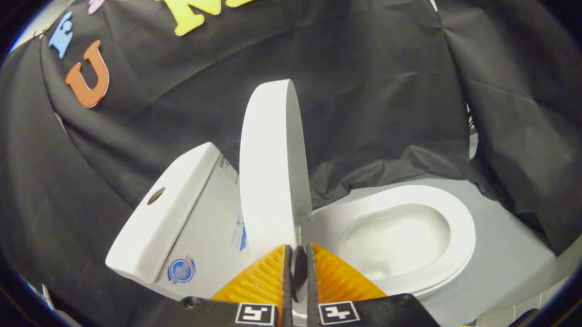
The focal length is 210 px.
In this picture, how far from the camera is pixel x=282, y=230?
I'd estimate 13 centimeters.
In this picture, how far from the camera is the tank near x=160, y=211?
I'd estimate 26 centimeters.
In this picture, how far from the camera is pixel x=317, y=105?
I'd estimate 92 centimeters.
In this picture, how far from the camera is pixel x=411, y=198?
I'd estimate 42 centimeters.
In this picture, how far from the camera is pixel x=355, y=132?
I'd estimate 103 centimeters.
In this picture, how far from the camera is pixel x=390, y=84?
I'd estimate 88 centimeters.
